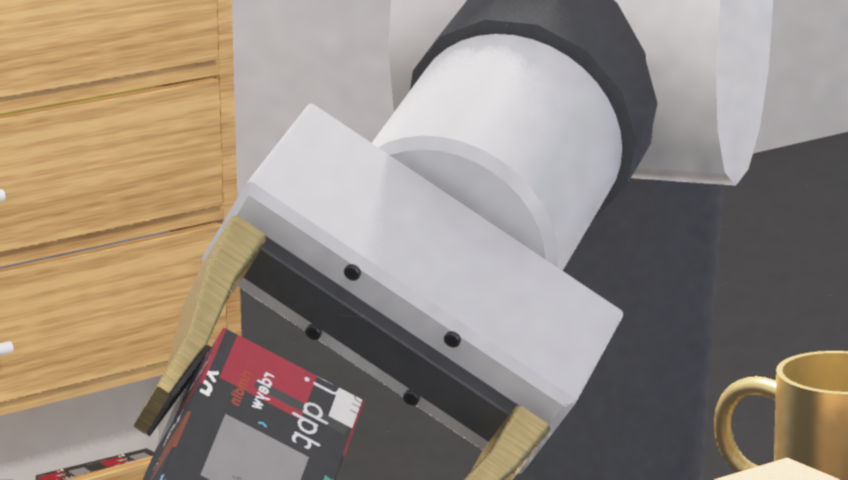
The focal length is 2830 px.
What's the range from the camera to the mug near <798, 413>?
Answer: 1.48 m
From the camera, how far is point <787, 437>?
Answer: 1.49 m
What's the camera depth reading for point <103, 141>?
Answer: 2.73 m
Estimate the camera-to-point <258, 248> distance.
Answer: 0.79 m
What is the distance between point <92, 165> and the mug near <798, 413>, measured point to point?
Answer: 1.36 m
